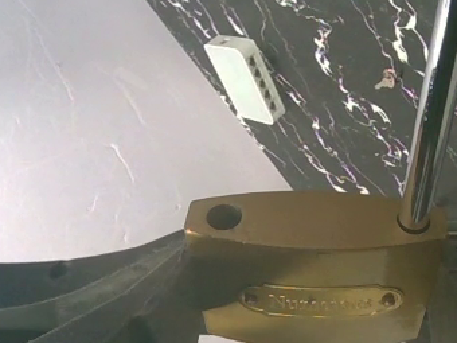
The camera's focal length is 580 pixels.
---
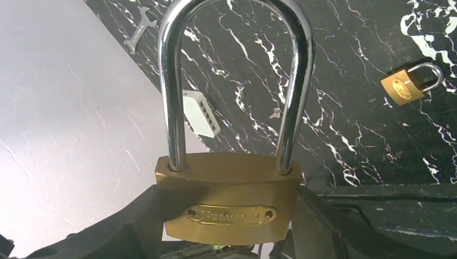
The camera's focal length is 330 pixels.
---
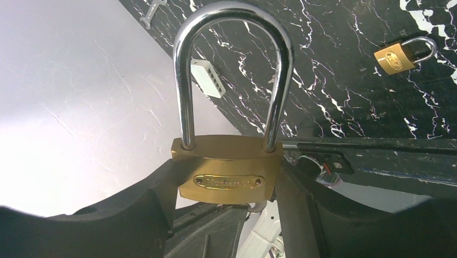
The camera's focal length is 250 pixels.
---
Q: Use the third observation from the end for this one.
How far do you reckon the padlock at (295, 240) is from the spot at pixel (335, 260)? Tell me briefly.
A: About 0.010 m, straight-line.
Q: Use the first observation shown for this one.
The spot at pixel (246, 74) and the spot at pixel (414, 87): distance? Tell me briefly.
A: Close to 0.219 m.
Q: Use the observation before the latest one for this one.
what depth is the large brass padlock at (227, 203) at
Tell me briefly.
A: The depth is 0.130 m.
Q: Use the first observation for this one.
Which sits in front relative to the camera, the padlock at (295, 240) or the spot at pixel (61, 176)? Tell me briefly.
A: It's the padlock at (295, 240).
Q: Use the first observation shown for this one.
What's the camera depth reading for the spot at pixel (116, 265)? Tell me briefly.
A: Estimated at 0.204 m.
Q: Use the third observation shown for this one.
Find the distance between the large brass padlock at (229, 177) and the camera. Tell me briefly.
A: About 0.131 m from the camera.
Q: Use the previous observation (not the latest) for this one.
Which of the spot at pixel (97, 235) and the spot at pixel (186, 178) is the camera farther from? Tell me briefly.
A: The spot at pixel (186, 178).
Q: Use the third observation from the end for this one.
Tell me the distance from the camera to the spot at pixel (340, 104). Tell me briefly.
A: It's 0.592 m away.
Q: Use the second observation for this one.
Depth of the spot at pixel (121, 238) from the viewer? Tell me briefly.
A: 0.085 m.
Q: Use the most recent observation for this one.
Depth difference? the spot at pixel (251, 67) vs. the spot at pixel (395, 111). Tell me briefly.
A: 0.145 m, approximately.
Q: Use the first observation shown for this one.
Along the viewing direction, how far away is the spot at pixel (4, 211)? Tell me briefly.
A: Roughly 0.754 m.
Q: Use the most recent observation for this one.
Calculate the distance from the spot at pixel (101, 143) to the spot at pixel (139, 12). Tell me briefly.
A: About 0.359 m.
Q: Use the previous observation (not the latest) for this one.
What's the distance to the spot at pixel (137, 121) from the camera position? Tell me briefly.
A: I'd estimate 0.814 m.
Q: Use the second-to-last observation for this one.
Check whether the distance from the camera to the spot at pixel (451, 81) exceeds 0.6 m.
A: No
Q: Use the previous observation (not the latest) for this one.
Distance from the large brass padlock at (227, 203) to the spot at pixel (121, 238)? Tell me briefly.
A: Estimated: 0.053 m.
